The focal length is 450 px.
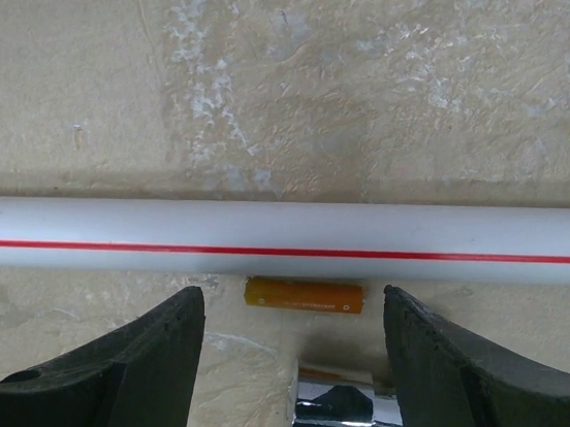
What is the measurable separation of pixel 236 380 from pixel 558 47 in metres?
0.169

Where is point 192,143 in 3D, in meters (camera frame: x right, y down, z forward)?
(-0.033, -0.025, 0.161)

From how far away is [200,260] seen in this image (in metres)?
0.144

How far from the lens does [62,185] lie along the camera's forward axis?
0.558ft

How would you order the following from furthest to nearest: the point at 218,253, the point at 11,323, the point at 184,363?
1. the point at 11,323
2. the point at 218,253
3. the point at 184,363

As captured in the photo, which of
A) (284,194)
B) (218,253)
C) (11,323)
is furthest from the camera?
(11,323)

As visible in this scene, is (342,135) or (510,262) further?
(342,135)

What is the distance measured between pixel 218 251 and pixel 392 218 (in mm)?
56

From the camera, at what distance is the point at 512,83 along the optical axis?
14.4 centimetres

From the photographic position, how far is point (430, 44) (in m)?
0.144

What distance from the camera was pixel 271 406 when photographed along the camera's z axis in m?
0.188

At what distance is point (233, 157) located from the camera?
160 millimetres

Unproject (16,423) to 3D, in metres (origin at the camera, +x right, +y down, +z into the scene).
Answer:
(-0.030, 0.023, 0.050)

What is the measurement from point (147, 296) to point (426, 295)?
0.109 meters

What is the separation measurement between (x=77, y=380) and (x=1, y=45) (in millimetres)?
139

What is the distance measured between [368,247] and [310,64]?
64 mm

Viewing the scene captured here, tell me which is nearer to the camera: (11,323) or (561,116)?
(561,116)

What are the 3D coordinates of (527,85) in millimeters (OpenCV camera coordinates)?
(79, -42, 144)

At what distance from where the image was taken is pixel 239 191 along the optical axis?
0.536 feet

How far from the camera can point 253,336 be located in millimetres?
179

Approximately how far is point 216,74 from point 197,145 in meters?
0.025

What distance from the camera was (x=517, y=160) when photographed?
5.93 inches
